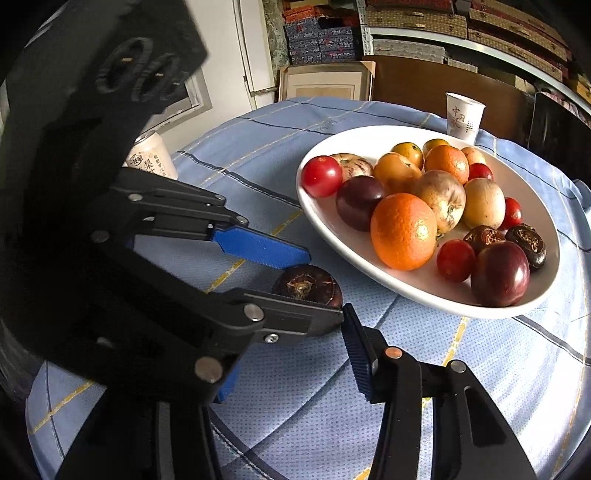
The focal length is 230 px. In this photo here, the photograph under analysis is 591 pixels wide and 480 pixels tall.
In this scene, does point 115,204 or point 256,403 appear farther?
point 256,403

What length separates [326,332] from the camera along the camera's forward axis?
0.345 ft

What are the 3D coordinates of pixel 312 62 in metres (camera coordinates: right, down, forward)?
(0.102, -1.244, 1.109)

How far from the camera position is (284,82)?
3.901ft

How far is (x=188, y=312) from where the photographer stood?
5.9 cm

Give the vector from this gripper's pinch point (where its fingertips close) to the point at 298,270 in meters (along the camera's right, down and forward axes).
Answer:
(0.000, -0.026, 0.002)

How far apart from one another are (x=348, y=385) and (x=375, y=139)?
25.0 cm

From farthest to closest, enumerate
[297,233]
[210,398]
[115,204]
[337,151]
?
[337,151] → [297,233] → [115,204] → [210,398]

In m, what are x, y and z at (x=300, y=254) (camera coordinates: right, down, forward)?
(0.002, 0.002, 0.137)

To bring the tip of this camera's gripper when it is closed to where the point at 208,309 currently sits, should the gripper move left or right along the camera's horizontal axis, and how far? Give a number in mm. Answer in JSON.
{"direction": "left", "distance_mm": 28}

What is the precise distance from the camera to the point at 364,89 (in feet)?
3.071

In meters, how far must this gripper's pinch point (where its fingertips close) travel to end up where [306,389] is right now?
0.044

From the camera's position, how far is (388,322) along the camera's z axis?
0.122 metres

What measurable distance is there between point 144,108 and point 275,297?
95 mm

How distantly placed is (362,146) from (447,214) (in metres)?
0.142

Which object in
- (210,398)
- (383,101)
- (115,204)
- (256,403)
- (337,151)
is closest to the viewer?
(210,398)

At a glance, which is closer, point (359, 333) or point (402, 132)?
point (359, 333)

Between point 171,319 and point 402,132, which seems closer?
point 171,319

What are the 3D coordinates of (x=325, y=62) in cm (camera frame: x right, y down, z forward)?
(17.4, -116.9, 103.9)

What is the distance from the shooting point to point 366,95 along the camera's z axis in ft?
3.117

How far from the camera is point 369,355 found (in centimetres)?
7.4

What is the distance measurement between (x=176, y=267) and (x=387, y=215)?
169 mm

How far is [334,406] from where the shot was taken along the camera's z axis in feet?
0.314

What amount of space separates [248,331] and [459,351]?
121 millimetres

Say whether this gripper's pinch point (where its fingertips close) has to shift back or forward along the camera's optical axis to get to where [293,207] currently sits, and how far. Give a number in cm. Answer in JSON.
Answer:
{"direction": "forward", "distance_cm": 7.6}

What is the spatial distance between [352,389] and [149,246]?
0.744 feet

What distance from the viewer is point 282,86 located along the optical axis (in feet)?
3.995
